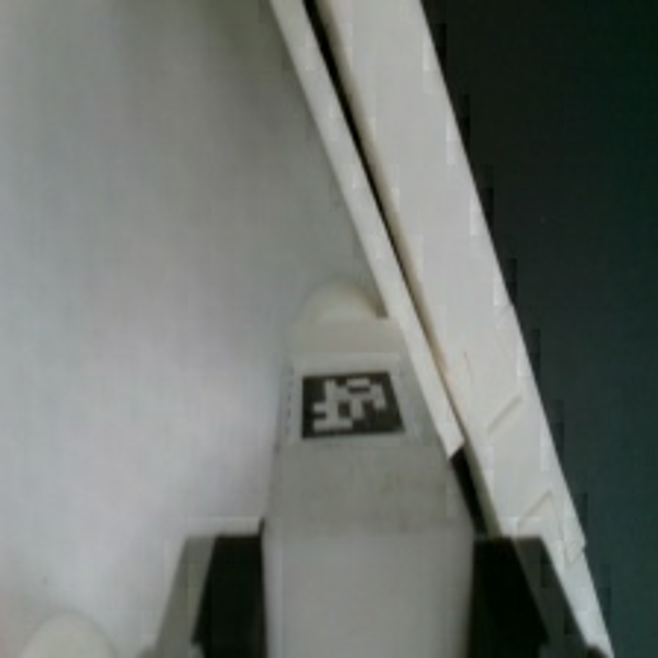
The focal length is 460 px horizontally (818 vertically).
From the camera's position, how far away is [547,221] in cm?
15.8

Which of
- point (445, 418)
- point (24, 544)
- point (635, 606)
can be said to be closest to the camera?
point (445, 418)

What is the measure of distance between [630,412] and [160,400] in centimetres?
16.6

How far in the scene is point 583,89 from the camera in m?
0.15

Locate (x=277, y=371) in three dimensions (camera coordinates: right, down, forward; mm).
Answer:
(-19, 9, 154)

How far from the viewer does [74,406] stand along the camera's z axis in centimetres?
15.4

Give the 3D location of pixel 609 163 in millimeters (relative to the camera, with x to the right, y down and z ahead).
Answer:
(93, -31, 157)

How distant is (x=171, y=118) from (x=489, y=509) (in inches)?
4.70

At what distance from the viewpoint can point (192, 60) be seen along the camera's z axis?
0.467 feet

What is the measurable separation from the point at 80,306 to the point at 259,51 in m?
0.07

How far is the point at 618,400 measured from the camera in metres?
0.17

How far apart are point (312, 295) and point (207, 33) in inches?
2.18

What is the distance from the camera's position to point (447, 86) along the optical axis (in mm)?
151

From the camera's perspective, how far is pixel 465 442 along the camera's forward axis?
14.0 cm

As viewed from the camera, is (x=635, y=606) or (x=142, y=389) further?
(x=635, y=606)

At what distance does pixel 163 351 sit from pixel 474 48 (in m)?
0.12

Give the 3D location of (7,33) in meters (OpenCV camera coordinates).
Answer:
(-0.098, -0.049, 0.139)

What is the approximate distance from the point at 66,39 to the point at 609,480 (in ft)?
0.66

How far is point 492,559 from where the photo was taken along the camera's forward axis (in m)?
0.08

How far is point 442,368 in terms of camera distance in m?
0.14

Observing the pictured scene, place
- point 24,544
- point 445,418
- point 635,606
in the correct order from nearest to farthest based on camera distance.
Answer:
point 445,418 → point 24,544 → point 635,606

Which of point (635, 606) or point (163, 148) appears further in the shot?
point (635, 606)

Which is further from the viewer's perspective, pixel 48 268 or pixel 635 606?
pixel 635 606
